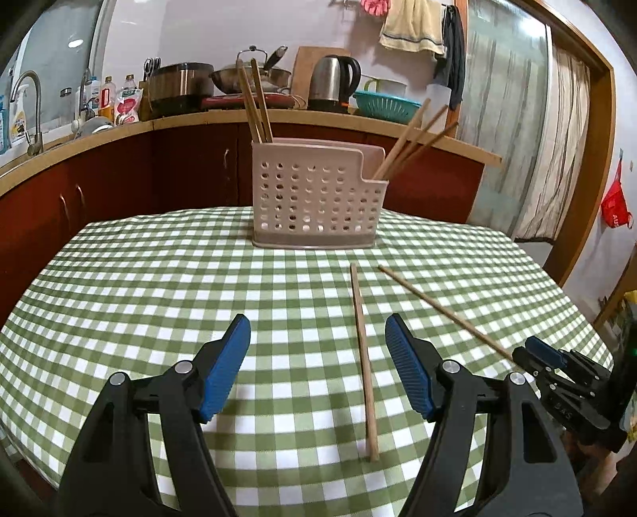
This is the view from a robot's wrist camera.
Give me the range from the camera to the spot at (x=498, y=109). Measure in m. Answer: 1.014
I'd like the distance from the camera to the spot at (x=396, y=298). Measure in m. Answer: 0.277
What depth would a depth sensor at the camera report for the spot at (x=362, y=334)? Measure in m. Answer: 0.222
Who is nearer to the camera, the spot at (x=308, y=447) or the spot at (x=477, y=271)? Answer: spot at (x=308, y=447)
Distance from camera to the spot at (x=329, y=210): does it exceed 0.2 m? True or false? Answer: True.
